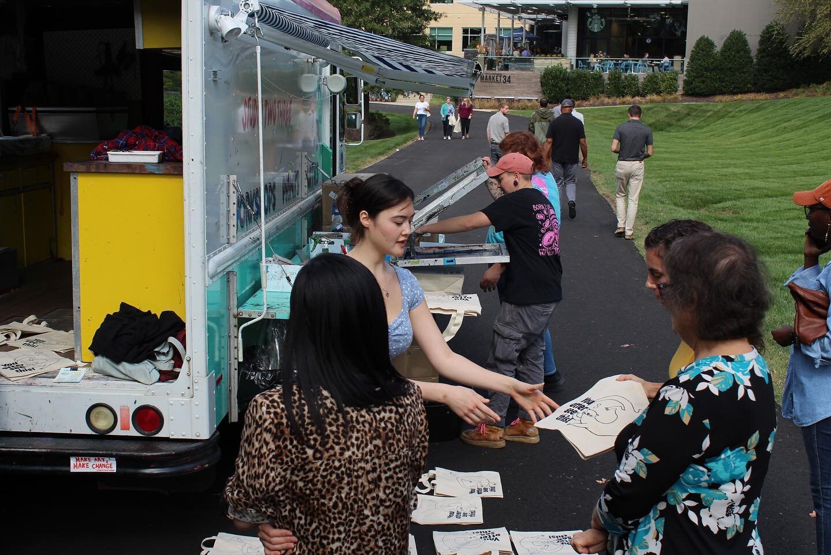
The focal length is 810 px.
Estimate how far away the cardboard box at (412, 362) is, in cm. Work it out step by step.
Opposite edges: (409, 346), (438, 381)
Physical size ≈ 29.3 cm
Size in pixels = √((438 - 409)² + (381 - 346)²) = 45 px
Depth = focal length · physical size / size in pixels = 810 · 29.3 / 45 = 527.4 cm
